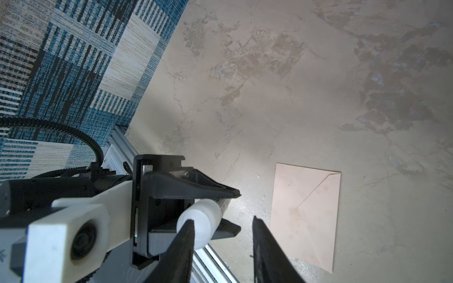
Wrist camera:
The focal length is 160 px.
### How far does the hand have to reach forward to get level with the small white tube at pixel (203, 212) (centimeters)? Round it.
Moving straight along its axis, the tool tip reaches the level of the small white tube at pixel (203, 212) after 2 cm.

### How far does the hand have to reach forward to get level with the envelope (centimeters)? Round it.
Moving straight along its axis, the tool tip reaches the level of the envelope after 14 cm.

### Can you see if the envelope is left of the fingertips? True or false?
False

### Is the small white tube at pixel (203, 212) located on the left relative to the gripper in this image? True or false?
True

